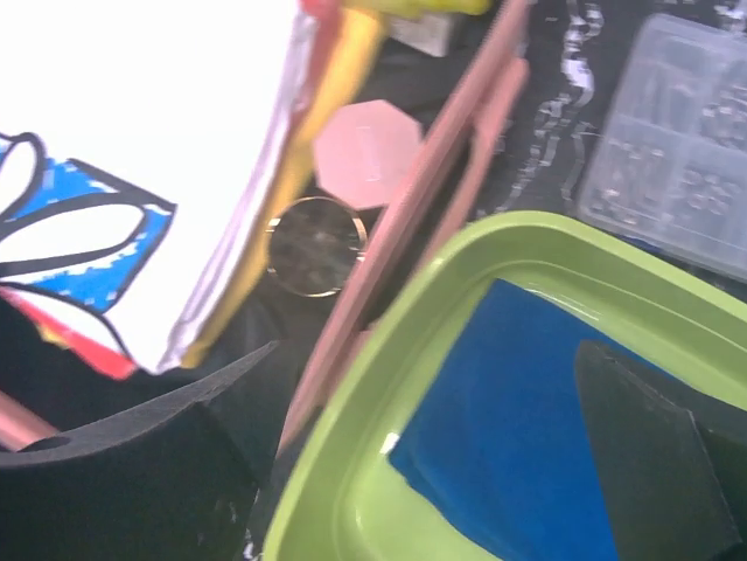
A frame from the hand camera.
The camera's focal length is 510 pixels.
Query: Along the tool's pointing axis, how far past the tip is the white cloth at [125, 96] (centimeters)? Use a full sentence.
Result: The axial distance from the jaws to the white cloth at [125, 96] is 18.6 cm.
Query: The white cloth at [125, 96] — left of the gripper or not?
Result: yes
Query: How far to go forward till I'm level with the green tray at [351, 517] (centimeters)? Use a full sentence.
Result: The remaining forward travel before the fingers are even with the green tray at [351, 517] is 1.5 cm.
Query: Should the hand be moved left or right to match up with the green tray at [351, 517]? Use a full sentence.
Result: In this image, the green tray at [351, 517] sits on the gripper's left.
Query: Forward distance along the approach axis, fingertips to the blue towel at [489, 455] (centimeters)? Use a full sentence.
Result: The gripper's remaining advance to be level with the blue towel at [489, 455] is 4.2 cm.
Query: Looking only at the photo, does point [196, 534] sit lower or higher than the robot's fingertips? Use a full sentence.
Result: Point [196, 534] is lower in the photo.
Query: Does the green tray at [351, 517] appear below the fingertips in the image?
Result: Yes.
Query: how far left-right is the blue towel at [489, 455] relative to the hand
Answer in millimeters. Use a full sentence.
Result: Relative to the jaws, the side-to-side position of the blue towel at [489, 455] is 33 mm to the right.
